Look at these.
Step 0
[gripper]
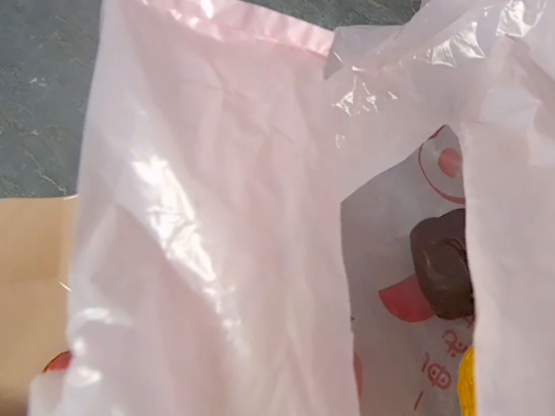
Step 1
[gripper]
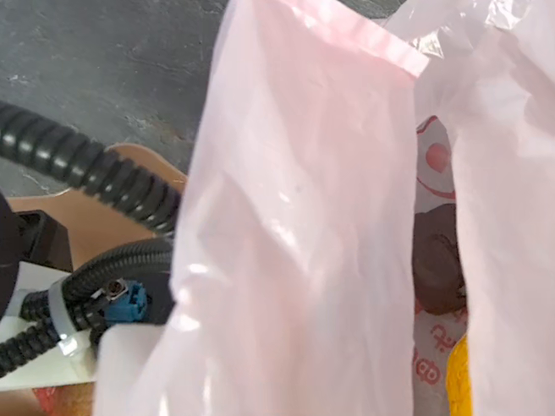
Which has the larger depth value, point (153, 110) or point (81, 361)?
Point (153, 110).
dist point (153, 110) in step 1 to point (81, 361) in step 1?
Approx. 26.8 cm.
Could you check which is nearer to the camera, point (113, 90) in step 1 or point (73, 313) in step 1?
Point (73, 313) in step 1.
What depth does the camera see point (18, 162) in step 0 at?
Approx. 48.6 cm.
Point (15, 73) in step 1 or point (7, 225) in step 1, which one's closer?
Point (7, 225) in step 1.
